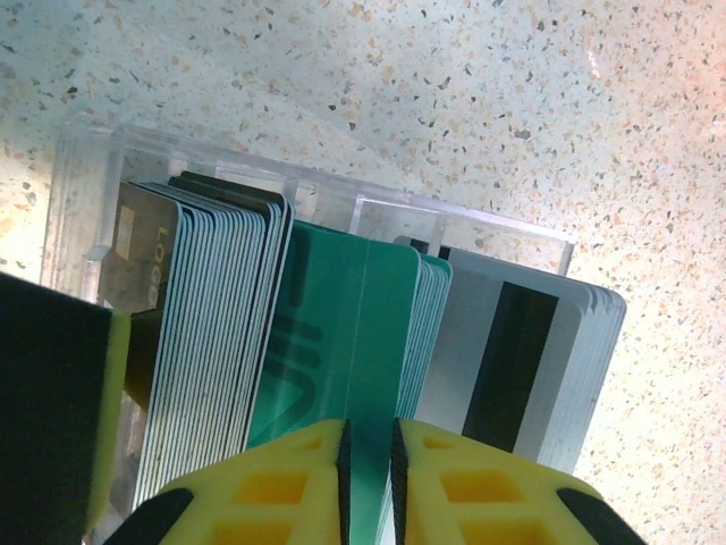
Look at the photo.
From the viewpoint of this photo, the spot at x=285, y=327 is 9.9 cm away.
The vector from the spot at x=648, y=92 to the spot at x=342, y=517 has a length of 20.7 cm.
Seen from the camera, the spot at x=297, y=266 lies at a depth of 9.7 cm.
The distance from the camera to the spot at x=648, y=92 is 18.8 cm.
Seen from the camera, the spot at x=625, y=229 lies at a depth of 20.1 cm.
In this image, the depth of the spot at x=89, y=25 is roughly 11.3 cm.
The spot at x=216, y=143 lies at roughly 13.0 cm from the camera.
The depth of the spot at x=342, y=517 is 7.4 cm.
